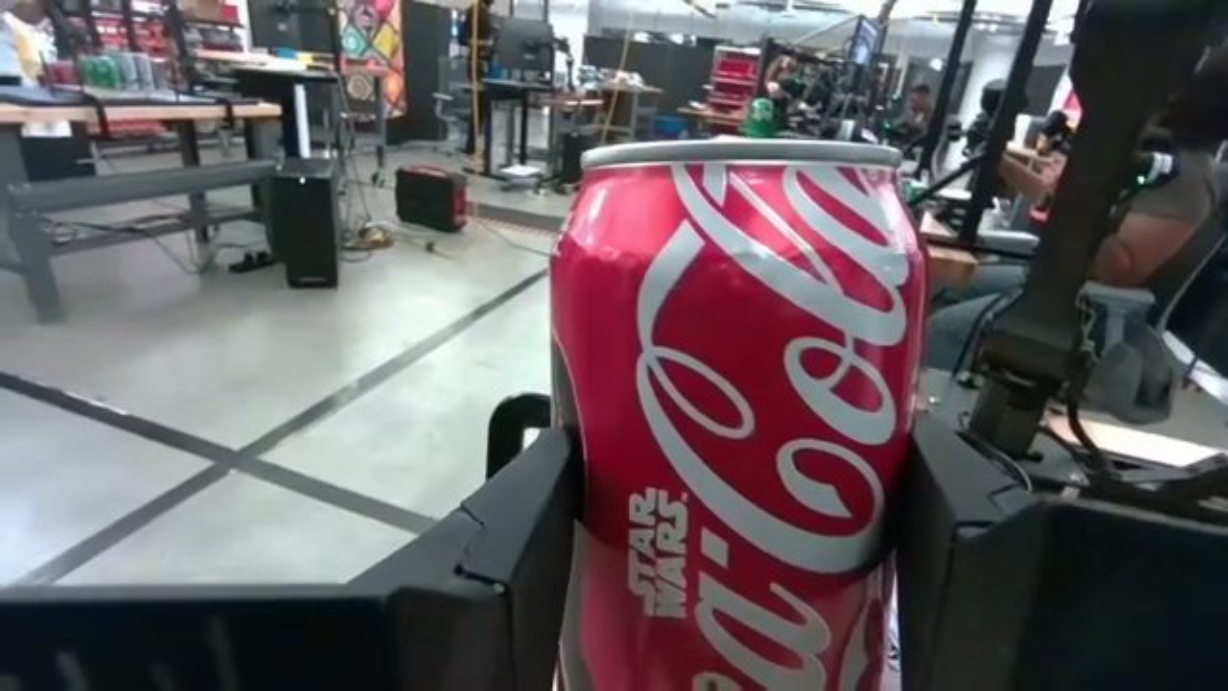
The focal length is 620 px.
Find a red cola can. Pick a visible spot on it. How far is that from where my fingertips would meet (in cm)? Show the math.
Where the fingertips would meet: pixel (675, 459), depth ≈ 11.0 cm
Red cola can: pixel (739, 294), depth ≈ 8.1 cm
Forward = object depth − fingertip depth = 8.1 − 11.0 = -2.9 cm
Right of the fingertips ≈ 0.6 cm
Down from the fingertips ≈ -2.6 cm
Total distance = √(forward² + right² + down²) = √((-2.9)² + 0.6² + (-2.6)²) = 3.9 cm
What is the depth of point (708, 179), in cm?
8.7
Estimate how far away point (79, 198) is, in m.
2.679
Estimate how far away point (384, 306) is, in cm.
319.8
